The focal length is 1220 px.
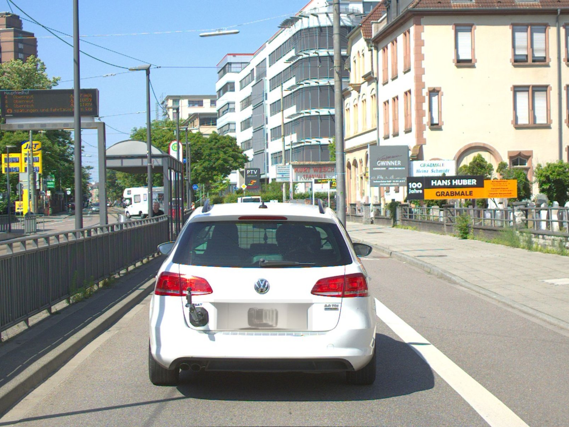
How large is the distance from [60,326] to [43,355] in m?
2.56

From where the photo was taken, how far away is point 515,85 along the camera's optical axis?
218 feet

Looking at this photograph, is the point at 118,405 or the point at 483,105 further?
the point at 483,105

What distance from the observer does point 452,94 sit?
66.3m

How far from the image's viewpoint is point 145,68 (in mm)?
30322

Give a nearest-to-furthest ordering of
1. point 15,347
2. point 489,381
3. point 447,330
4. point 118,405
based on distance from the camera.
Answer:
point 118,405 < point 489,381 < point 15,347 < point 447,330

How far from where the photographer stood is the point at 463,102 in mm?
65783

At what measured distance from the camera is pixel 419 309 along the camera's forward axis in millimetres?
16440

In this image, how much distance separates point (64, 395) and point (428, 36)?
5878cm

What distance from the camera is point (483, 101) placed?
218 ft

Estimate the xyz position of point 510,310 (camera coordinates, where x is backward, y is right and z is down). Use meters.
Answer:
(-16.29, 3.01, 1.29)

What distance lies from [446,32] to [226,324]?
5900 centimetres

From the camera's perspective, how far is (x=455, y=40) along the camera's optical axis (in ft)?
216

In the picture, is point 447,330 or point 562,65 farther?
point 562,65

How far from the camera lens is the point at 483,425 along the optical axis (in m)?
8.05

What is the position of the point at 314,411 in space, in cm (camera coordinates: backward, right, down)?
(-852, 21, 137)

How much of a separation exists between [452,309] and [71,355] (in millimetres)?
6820

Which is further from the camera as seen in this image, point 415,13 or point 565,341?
point 415,13

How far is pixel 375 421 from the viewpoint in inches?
321

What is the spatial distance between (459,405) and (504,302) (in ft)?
29.4

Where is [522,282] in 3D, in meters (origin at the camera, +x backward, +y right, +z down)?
(-20.56, 4.02, 1.16)

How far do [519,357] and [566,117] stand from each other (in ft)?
186

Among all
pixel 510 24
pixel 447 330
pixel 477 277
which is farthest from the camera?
pixel 510 24
